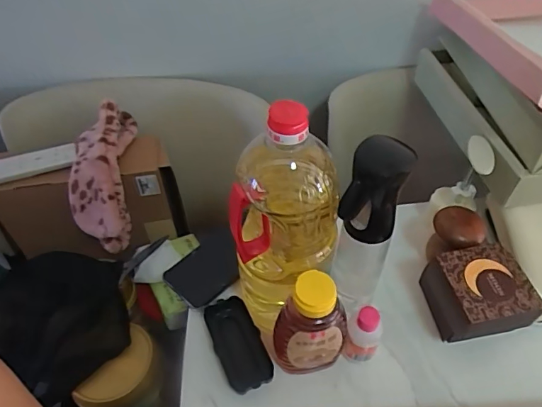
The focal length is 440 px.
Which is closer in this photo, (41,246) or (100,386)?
(100,386)

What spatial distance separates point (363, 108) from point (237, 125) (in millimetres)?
220

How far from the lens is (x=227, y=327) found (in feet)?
1.772

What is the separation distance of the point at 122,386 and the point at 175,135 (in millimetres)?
448

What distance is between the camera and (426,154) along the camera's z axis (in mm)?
748

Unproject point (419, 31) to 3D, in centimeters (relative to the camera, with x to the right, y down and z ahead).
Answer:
(25.2, -29.1, 74.1)

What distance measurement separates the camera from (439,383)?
498 millimetres

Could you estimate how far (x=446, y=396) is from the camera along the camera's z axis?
1.610 feet

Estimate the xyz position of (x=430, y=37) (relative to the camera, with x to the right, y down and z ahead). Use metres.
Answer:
(0.266, -0.278, 0.732)

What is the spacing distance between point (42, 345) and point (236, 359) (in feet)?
1.177

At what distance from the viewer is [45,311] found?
0.670 m

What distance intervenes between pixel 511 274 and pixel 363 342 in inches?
6.96

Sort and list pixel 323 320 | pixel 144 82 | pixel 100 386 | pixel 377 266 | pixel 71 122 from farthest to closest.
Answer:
1. pixel 144 82
2. pixel 71 122
3. pixel 100 386
4. pixel 377 266
5. pixel 323 320

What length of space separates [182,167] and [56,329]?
14.66 inches

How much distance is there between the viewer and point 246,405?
486mm

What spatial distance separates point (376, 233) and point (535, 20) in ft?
1.638

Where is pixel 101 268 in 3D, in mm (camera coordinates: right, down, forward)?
(-255, 98, 661)

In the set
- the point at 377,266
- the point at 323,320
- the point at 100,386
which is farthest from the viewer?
the point at 100,386

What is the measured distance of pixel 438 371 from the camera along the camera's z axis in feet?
1.656

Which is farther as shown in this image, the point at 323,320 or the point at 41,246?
the point at 41,246

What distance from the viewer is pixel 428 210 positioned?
0.658 metres

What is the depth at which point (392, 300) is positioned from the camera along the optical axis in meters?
0.572
